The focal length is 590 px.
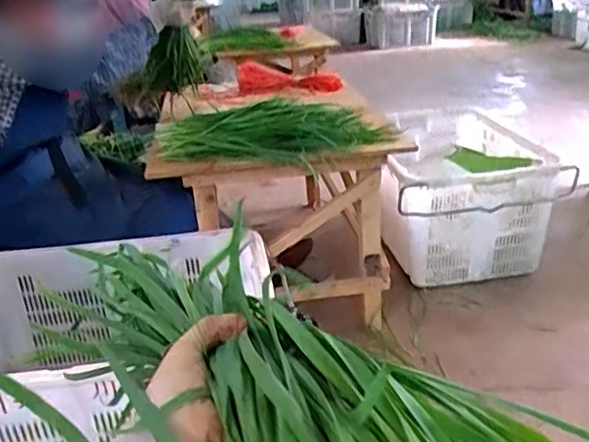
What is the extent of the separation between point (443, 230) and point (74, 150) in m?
1.046

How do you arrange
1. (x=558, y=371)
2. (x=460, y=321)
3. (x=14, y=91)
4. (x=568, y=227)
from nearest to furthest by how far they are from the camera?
(x=14, y=91) < (x=558, y=371) < (x=460, y=321) < (x=568, y=227)

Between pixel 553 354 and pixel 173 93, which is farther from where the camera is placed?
pixel 173 93

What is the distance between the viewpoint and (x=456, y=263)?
1.812 m

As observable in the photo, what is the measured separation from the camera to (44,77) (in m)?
1.374

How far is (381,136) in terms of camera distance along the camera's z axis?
1.482 m

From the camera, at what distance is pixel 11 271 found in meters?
1.249

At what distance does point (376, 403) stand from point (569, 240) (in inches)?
80.64

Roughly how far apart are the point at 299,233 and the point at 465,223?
595 mm

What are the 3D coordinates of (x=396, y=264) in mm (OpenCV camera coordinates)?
(313, 133, 1808)

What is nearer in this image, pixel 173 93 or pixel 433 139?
pixel 173 93

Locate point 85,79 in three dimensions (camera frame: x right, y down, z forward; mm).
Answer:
(-496, -337, 1396)

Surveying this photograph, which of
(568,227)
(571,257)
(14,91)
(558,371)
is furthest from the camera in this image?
(568,227)

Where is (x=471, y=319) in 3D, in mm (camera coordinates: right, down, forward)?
(500, 279, 1656)

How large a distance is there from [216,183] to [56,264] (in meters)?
0.390

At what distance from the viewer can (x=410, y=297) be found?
70.10 inches

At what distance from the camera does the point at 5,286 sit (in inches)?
48.26

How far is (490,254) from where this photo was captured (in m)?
1.801

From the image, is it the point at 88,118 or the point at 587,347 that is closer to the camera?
the point at 587,347

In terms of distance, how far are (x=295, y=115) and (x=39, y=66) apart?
604 mm

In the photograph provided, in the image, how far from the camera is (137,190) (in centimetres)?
138.0

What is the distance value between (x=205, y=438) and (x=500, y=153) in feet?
7.015

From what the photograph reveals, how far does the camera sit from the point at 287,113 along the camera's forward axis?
1.511 meters
